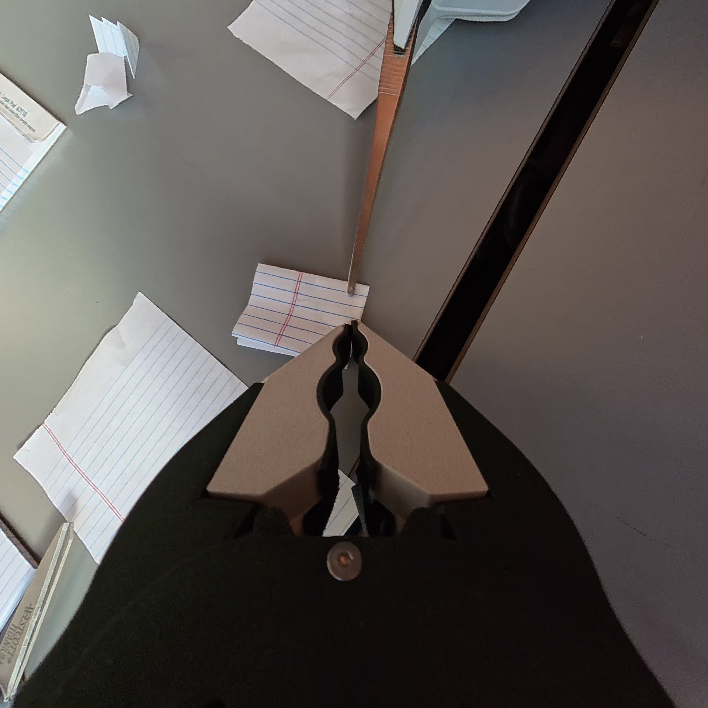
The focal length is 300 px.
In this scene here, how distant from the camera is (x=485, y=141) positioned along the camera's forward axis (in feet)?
0.51

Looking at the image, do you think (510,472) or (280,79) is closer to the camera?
(510,472)

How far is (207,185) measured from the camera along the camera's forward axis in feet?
0.62

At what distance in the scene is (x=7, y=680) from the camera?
153 mm

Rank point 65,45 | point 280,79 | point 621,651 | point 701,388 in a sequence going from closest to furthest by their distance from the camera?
point 621,651 → point 701,388 → point 280,79 → point 65,45

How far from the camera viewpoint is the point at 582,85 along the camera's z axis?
0.500ft

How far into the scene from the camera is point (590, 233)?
140 millimetres

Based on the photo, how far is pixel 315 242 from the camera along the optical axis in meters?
0.17

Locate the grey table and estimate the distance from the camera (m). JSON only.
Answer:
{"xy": [191, 199], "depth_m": 0.189}

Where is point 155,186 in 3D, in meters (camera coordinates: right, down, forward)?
(-0.132, -0.111, 0.197)

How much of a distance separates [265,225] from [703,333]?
0.710 ft

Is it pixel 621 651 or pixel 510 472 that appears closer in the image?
pixel 621 651

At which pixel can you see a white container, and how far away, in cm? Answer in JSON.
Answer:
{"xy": [471, 15], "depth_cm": 15.4}

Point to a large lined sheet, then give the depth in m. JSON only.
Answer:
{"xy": [126, 421], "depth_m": 0.174}

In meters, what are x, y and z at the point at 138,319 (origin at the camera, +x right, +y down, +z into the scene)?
(-0.133, -0.021, 0.183)

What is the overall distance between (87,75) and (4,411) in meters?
0.24

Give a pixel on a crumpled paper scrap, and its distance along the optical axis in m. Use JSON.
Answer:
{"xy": [103, 76], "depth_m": 0.210}

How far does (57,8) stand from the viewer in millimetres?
245

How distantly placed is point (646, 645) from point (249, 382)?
0.20m

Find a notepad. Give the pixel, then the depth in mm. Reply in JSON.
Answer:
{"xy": [19, 145], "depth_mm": 220}

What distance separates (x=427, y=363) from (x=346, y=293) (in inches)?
2.23

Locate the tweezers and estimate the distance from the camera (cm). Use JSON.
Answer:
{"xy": [379, 153], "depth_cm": 15.0}

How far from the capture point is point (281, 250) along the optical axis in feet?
0.56
